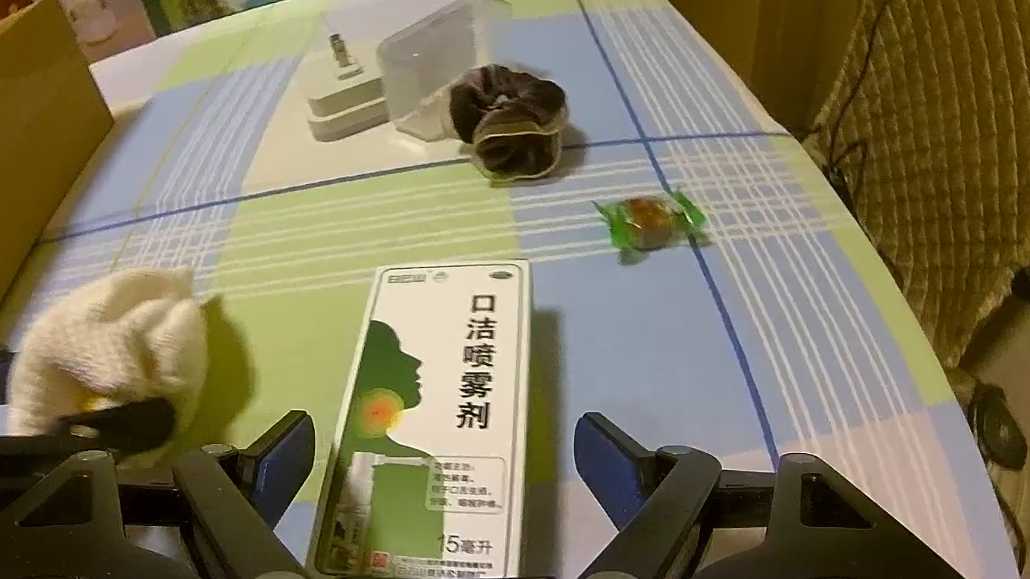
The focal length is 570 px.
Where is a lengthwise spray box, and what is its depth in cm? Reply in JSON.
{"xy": [427, 475], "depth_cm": 13.3}
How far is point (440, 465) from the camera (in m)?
0.134
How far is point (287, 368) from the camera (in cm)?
22.0
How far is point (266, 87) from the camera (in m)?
0.392
